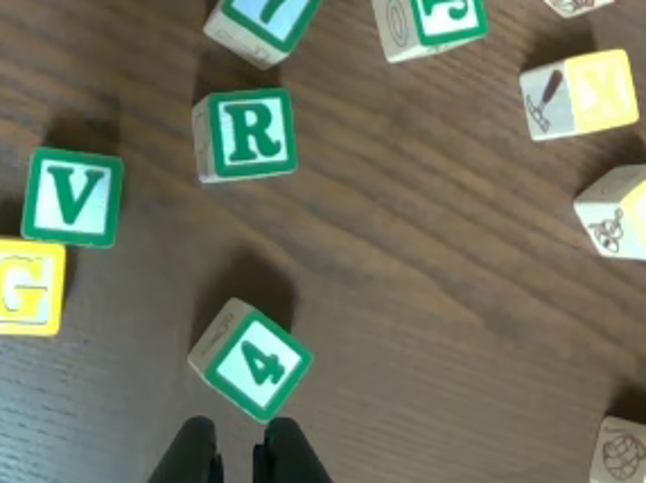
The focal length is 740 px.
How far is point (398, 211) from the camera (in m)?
0.30
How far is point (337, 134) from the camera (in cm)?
29.7
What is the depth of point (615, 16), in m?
0.33
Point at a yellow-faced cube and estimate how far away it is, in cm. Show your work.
Pixel: (14, 267)
Edge pixels: (11, 331), (19, 239)
Apparent size = sqrt((19 - 11)^2 + (331 - 239)^2) = 92 px
Actual size ≈ 3.0 cm
Depth = focal length * actual size / apparent size = 740 * 3.0 / 92 = 24.1 cm
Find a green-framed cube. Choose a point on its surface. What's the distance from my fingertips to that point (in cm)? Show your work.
Where the fingertips would meet: pixel (225, 458), depth ≈ 9.5 cm
Green-framed cube: pixel (75, 179), depth ≈ 24.3 cm
Forward = object depth - fingertip depth = 24.3 - 9.5 = 14.8 cm
Right of the fingertips ≈ -5.1 cm
Down from the fingertips ≈ -4.0 cm
Total distance = sqrt(forward^2 + right^2 + down^2) = sqrt(14.8^2 + (-5.1)^2 + (-4.0)^2) = 16.2 cm
